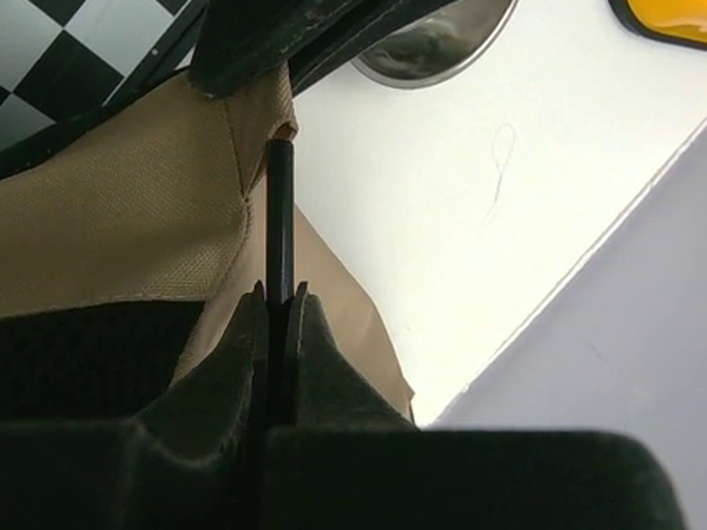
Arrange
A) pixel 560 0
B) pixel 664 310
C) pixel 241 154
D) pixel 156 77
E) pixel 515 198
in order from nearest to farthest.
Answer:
1. pixel 241 154
2. pixel 156 77
3. pixel 560 0
4. pixel 515 198
5. pixel 664 310

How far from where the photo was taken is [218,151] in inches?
6.17

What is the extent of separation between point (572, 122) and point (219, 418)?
509 millimetres

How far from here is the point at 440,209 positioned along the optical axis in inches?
19.40

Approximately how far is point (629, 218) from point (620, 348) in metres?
0.134

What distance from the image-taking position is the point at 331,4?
121 mm

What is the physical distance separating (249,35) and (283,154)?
0.084 ft

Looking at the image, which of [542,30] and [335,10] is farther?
[542,30]

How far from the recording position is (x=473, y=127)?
1.538 feet

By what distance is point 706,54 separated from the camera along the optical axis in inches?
23.46

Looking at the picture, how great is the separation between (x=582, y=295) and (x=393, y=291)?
9.47 inches

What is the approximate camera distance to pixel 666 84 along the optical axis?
1.915 feet

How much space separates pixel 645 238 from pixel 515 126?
23.6 centimetres

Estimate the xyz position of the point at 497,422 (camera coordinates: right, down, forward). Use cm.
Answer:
(13.5, 14.8, 64.3)

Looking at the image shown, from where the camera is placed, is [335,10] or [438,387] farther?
[438,387]

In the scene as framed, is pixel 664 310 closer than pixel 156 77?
No

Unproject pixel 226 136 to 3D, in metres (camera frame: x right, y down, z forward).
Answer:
(-0.031, -0.031, 0.155)

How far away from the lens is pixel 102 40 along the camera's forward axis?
0.279 metres

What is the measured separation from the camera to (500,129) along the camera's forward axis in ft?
1.593

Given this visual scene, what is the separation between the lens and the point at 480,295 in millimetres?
584

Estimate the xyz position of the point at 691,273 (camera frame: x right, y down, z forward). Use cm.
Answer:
(30.5, 0.7, 61.3)

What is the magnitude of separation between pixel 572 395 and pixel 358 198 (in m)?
0.311

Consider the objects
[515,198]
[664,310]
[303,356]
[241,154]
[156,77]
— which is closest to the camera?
[303,356]
